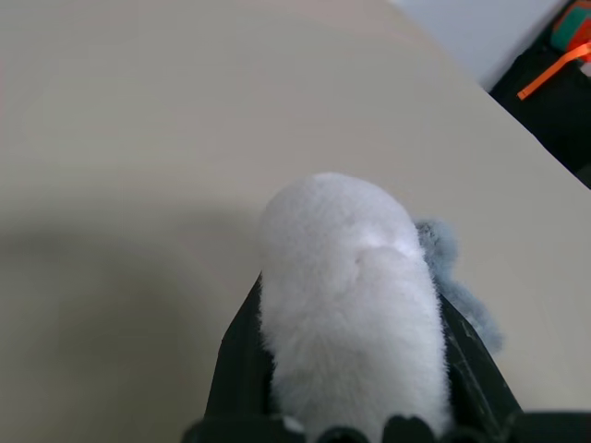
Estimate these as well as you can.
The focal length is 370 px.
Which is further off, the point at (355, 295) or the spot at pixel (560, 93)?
The spot at pixel (560, 93)
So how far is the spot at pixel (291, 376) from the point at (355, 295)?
0.018 m
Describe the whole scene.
A fluffy white object, with a fuzzy grey part beside it, is between the dark fingers of a gripper above a plain beige surface. A soft shadow falls on the left side of the surface. In the top right corner, past the edge of the surface, there is a dark item with orange and green parts.
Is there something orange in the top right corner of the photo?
Yes, there is.
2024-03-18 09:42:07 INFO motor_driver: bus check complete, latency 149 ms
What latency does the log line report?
The log line reports a latency of 149 ms.
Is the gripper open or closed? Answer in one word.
Open
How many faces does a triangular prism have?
Five faces
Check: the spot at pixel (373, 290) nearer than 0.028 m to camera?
No
